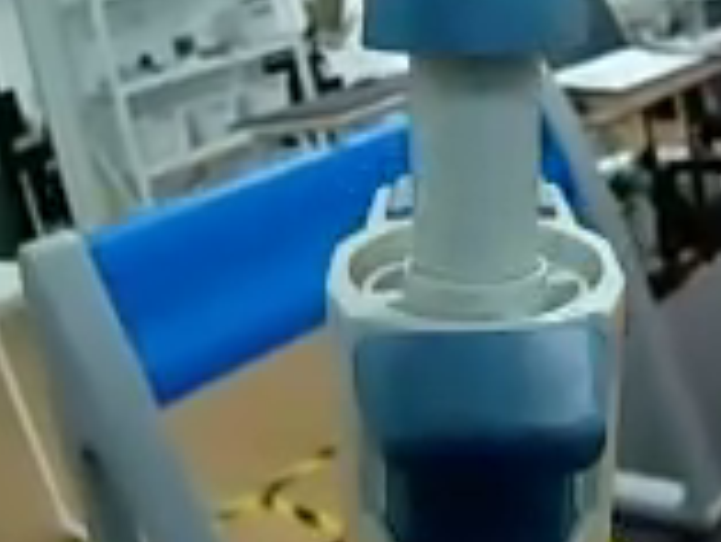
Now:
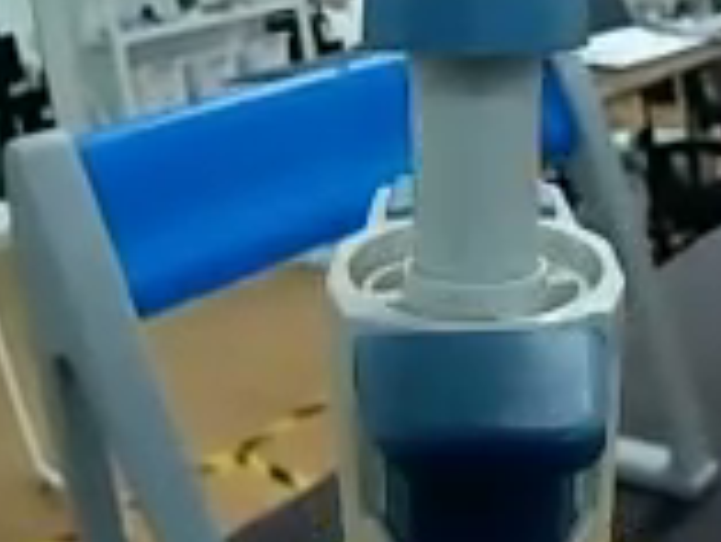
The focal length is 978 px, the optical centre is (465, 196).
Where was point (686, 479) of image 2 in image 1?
[700, 513]
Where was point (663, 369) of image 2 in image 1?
[672, 402]
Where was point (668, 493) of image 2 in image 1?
[682, 528]
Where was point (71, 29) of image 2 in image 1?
[71, 82]
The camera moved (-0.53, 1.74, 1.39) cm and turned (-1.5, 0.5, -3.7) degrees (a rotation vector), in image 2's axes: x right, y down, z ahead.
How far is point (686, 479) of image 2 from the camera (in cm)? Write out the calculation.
In image 1: (700, 513)
Lens distortion: too large to triangulate
Estimated depth ≈ 52.0 cm
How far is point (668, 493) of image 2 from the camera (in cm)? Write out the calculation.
In image 1: (682, 528)
Lens distortion: too large to triangulate
Estimated depth ≈ 53.0 cm
